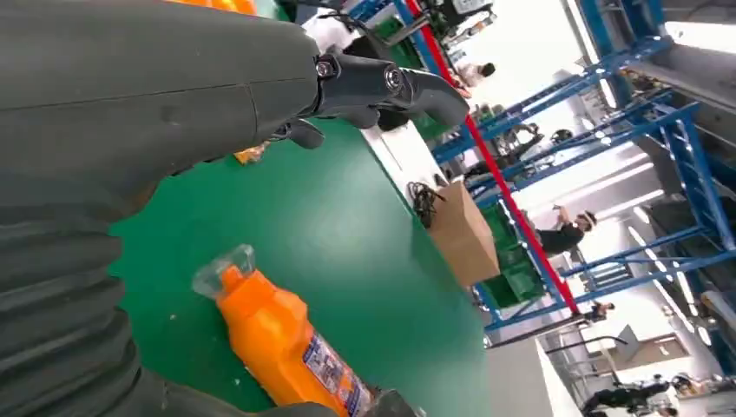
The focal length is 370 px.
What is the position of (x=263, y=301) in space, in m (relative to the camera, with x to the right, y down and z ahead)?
(-0.099, 0.081, 0.333)

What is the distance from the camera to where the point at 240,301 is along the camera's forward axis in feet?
1.063

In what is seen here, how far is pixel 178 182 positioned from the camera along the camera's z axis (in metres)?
0.381

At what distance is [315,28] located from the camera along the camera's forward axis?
37.01 inches

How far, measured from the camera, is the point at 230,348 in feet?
1.143

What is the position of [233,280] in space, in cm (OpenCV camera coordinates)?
(-12.6, 6.2, 33.2)

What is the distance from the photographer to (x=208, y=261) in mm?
371

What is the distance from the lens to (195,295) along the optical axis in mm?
340

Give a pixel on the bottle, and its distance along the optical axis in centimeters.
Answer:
[287, 348], 32.1 centimeters

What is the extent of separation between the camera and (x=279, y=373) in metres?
0.317

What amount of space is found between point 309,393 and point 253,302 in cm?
9.4

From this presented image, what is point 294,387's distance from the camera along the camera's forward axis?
32.0 centimetres
